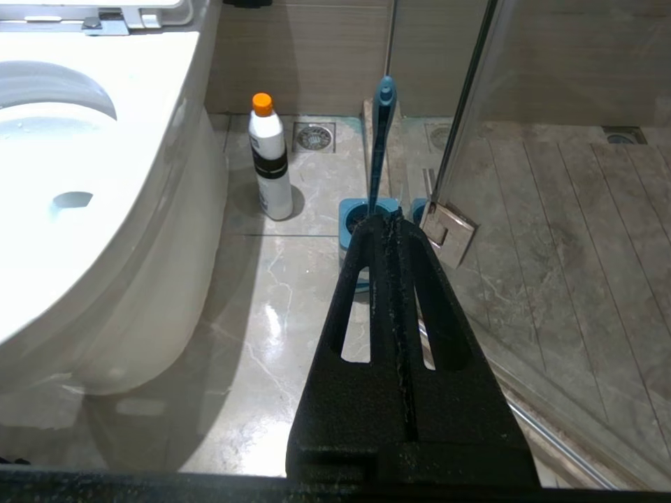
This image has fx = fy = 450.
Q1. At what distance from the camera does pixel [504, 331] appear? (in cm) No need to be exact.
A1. approx. 64 cm

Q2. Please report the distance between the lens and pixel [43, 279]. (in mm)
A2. approx. 397 mm

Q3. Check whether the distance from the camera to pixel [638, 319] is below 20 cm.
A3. no

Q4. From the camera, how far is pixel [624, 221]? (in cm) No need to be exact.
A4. approx. 39 cm

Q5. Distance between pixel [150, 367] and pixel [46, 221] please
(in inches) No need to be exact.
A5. approx. 11 in

